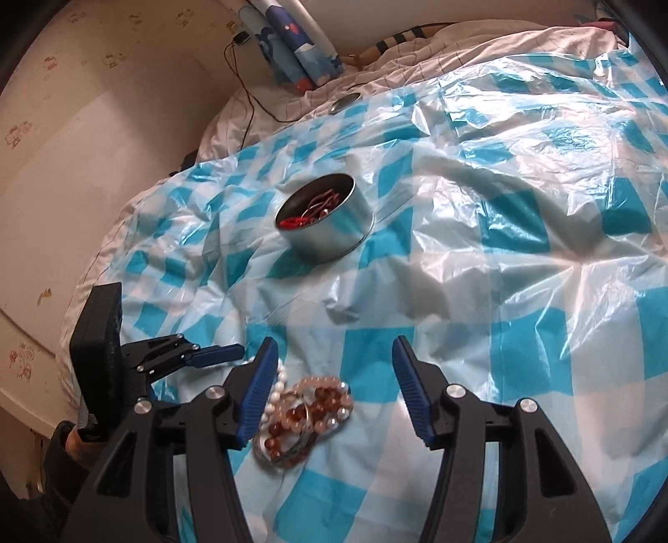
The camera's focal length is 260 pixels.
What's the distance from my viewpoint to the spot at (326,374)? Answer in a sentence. Judging by eye, the spot at (326,374) is 7.4 inches from the camera.
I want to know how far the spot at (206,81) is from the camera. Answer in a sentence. The z-distance from the camera to the spot at (206,81) is 33.7 inches.
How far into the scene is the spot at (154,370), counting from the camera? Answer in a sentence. In this image, the depth of the spot at (154,370) is roughly 7.0 inches.
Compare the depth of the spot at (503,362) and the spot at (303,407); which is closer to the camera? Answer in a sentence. Comparing the spot at (503,362) with the spot at (303,407), the nearer to the camera is the spot at (503,362).
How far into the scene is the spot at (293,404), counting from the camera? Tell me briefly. The depth of the spot at (293,404) is 6.8 inches.
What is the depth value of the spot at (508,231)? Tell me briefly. The spot at (508,231) sits 6.4 inches from the camera.
